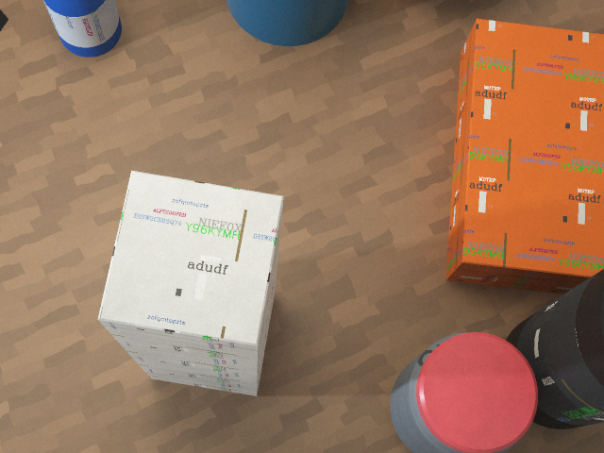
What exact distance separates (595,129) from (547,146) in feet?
0.11

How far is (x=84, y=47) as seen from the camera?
0.63 metres

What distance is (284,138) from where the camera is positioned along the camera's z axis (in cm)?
63.9

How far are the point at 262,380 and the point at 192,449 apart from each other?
61 millimetres

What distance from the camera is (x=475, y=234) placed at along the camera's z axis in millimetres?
572

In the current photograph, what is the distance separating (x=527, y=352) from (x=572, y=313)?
7.9cm

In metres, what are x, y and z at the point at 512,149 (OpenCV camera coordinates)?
(0.134, -0.049, 0.589)

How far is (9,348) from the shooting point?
1.940 ft

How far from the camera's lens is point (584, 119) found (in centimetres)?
59.7

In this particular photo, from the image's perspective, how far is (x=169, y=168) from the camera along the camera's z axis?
2.064ft

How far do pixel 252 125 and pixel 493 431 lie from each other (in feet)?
0.88

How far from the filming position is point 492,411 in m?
0.49

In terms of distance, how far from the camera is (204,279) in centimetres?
39.4

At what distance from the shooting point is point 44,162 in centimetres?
62.6

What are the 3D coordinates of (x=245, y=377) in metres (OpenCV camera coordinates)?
(-0.030, 0.080, 0.499)

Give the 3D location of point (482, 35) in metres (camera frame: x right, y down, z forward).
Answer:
(0.118, -0.125, 0.610)

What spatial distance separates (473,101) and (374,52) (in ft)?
0.32
